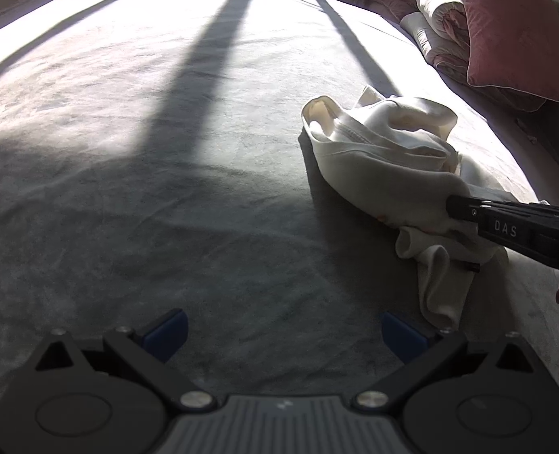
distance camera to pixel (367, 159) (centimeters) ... 21.8
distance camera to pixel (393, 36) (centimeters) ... 84.8
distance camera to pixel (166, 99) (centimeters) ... 27.9
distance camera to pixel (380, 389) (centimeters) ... 6.2
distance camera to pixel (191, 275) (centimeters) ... 17.6
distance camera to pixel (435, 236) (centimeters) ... 21.9
